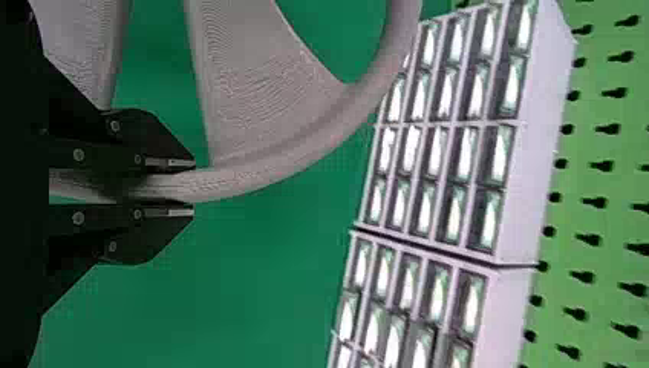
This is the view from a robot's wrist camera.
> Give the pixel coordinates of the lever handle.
I can't find the lever handle in this picture.
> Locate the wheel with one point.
(253,174)
